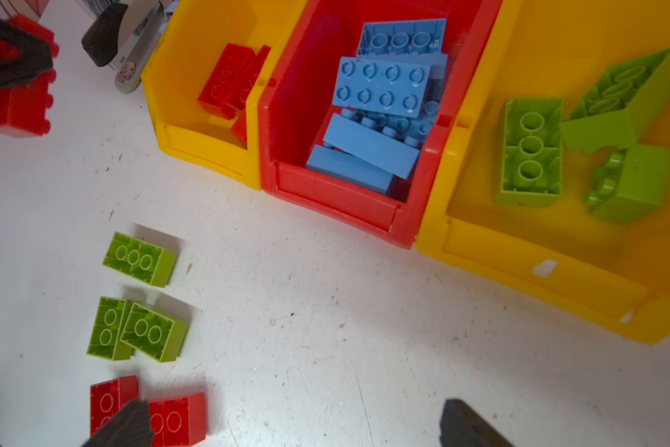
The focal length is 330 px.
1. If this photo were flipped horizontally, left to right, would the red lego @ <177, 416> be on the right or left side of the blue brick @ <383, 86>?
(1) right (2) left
1
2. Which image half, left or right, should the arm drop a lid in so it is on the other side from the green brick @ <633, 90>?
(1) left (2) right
1
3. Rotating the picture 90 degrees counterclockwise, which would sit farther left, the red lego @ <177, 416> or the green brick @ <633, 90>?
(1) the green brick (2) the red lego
1
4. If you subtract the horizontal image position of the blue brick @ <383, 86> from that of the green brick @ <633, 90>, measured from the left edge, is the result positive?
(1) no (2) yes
2
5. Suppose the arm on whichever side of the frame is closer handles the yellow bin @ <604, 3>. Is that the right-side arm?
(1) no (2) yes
2
